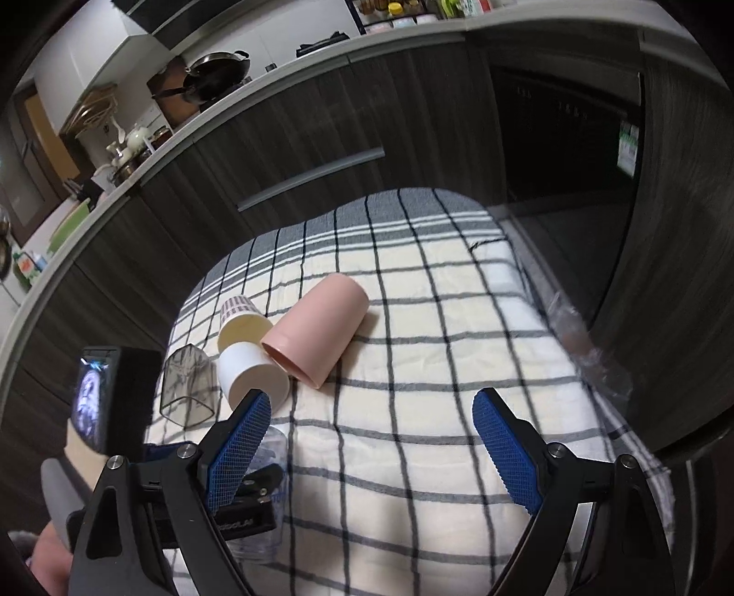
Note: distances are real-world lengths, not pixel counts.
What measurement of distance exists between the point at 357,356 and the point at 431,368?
0.079m

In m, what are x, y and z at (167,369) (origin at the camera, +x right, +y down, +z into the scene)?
(-0.261, 0.089, 0.295)

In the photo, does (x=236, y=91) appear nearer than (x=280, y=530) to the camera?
No

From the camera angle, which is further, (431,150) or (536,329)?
(431,150)

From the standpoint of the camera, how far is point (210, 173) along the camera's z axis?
0.858 meters

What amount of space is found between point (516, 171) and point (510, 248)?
630mm

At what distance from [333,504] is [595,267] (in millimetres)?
629

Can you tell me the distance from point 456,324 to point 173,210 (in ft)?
3.924

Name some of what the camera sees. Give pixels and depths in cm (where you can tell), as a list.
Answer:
- counter (312,60)
- metal handle (324,170): 89.7 cm
- white cup (248,376): 24.1 cm
- pink cup (317,335): 25.1 cm
- clear cup (275,463)
- crumpled clear plastic bag (583,344)

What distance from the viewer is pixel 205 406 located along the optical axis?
0.927 feet

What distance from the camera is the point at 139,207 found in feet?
2.823

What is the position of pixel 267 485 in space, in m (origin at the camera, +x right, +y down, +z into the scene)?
(-0.064, 0.118, 0.143)

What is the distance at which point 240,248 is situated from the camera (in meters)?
0.570

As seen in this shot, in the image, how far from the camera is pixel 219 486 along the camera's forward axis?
62 mm

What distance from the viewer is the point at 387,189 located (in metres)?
0.958

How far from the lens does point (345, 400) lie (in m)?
0.258

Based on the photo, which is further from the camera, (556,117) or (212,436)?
(556,117)

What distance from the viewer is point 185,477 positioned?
5.4cm
